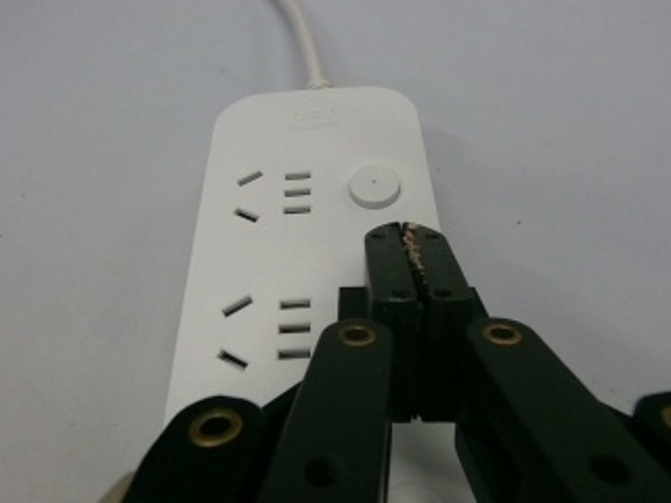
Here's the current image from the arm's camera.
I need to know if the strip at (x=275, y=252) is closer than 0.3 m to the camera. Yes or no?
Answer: Yes.
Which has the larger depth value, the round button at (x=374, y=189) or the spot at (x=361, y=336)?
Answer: The round button at (x=374, y=189).
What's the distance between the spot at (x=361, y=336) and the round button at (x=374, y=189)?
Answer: 0.061 m.
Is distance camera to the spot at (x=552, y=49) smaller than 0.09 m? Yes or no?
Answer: No.
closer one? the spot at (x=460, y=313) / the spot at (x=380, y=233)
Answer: The spot at (x=460, y=313).
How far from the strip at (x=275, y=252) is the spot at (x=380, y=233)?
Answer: 0.031 m.
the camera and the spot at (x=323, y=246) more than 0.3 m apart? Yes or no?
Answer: No.
